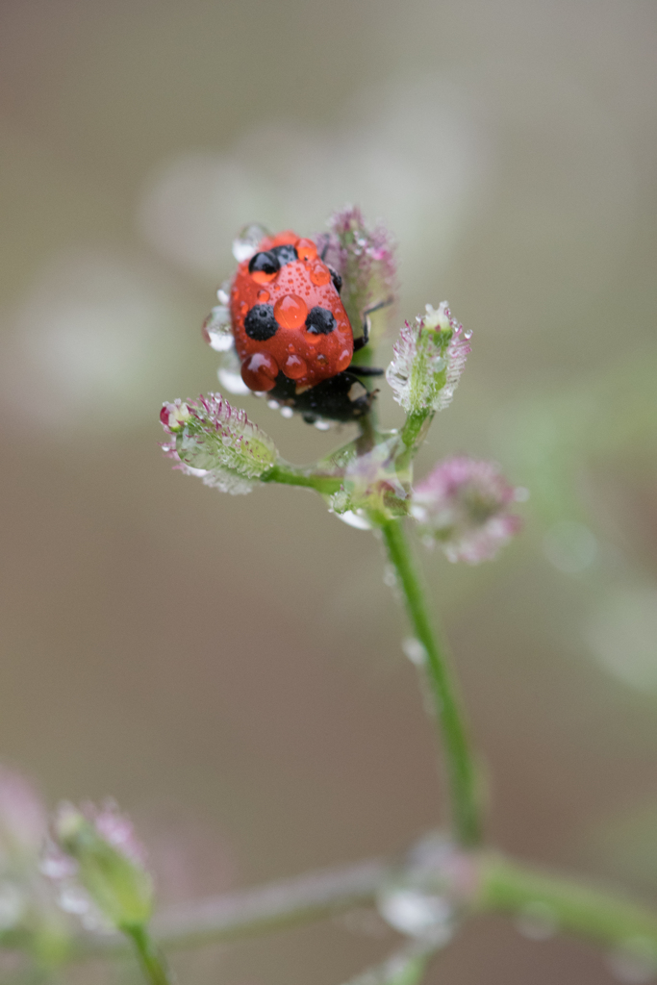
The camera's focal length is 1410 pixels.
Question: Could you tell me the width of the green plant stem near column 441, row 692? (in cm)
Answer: 0.1 centimeters

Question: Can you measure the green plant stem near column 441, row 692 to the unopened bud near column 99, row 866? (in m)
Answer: 0.014 meters

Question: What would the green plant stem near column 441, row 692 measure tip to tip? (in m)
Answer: 0.013 meters

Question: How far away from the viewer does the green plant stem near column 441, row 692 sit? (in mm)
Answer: 53 millimeters

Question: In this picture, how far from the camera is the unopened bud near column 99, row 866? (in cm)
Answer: 4.9 centimeters

